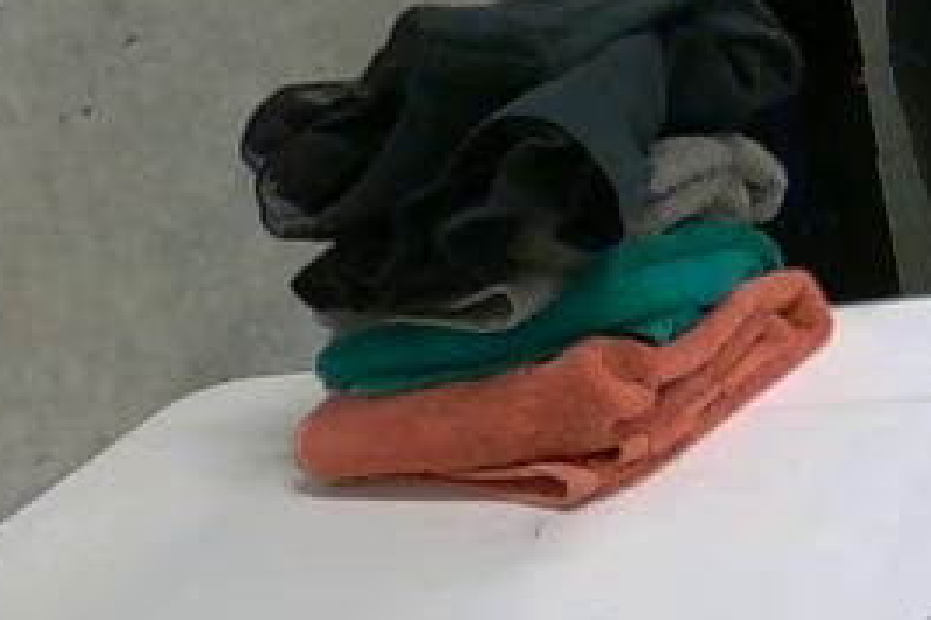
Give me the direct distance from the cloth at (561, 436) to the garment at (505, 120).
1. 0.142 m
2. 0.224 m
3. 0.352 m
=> 1.
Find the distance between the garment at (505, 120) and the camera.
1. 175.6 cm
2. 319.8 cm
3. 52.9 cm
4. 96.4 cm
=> 3.
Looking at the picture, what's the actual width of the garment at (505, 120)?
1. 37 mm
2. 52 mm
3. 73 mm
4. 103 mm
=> 4.
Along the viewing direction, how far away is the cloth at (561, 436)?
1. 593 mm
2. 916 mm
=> 1.
